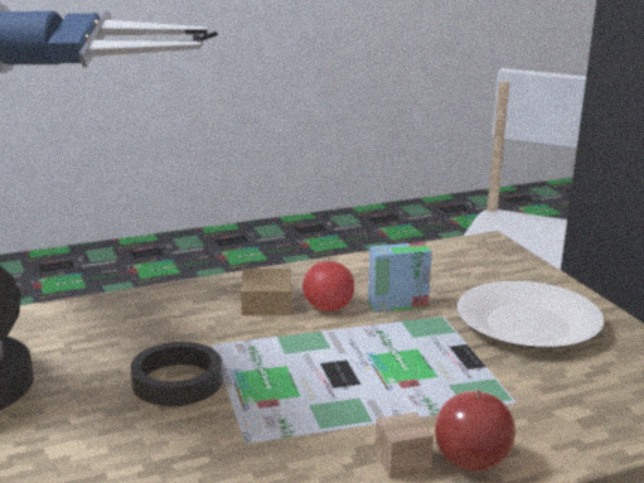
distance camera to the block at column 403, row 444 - 0.840 m.
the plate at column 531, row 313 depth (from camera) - 1.165 m.
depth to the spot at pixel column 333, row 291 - 1.140 m.
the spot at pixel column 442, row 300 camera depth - 1.206 m.
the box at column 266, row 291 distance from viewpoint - 1.148 m.
